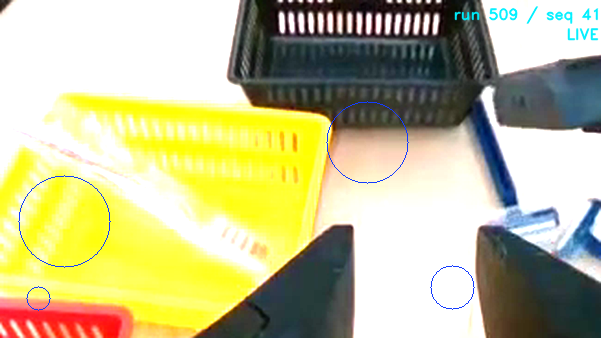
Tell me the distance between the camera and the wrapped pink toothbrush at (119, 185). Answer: About 30 centimetres
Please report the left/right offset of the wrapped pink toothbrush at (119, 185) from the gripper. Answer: Left by 13 centimetres
